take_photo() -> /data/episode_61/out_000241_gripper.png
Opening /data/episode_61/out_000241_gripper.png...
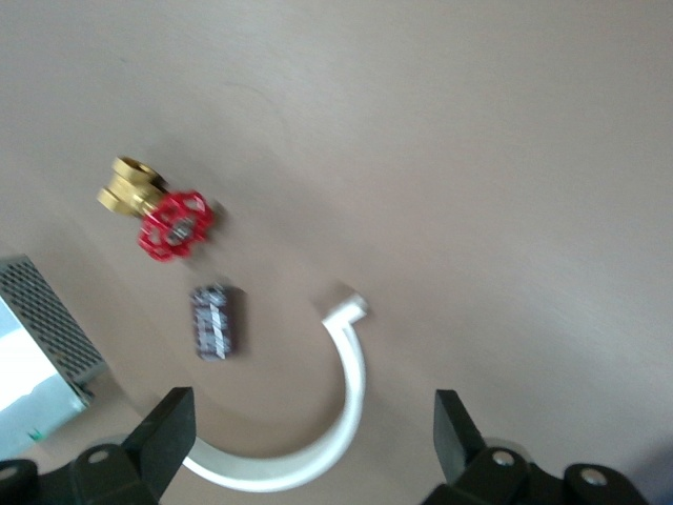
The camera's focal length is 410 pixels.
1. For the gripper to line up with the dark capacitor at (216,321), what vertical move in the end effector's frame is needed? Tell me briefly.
Shift 1 cm up to line up.
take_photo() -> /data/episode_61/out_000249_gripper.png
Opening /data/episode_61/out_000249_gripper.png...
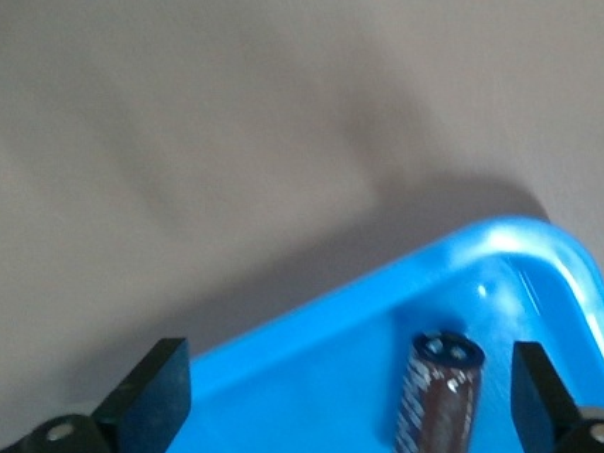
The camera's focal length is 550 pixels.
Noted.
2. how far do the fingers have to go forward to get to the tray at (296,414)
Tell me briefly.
About 6 cm.
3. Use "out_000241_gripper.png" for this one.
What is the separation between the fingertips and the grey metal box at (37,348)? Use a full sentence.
The fingertips are 23 cm from the grey metal box at (37,348).
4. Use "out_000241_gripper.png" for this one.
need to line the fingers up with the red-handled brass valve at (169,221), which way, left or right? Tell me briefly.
Left, that's it.
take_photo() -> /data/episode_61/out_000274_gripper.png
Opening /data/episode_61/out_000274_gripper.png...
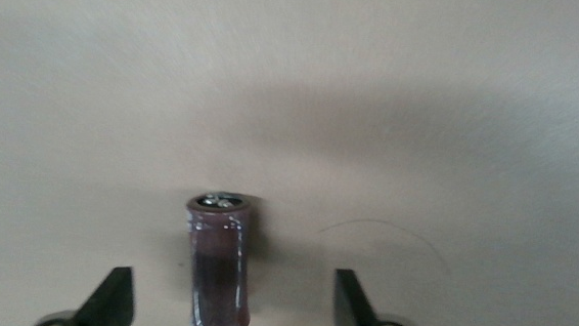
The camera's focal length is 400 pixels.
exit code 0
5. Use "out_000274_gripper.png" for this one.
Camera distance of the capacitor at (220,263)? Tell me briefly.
The camera is 18 cm from the capacitor at (220,263).
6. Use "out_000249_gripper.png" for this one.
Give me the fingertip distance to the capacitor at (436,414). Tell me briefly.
6 cm away.
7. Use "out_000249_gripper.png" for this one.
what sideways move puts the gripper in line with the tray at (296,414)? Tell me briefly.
About 3 cm left, I think.
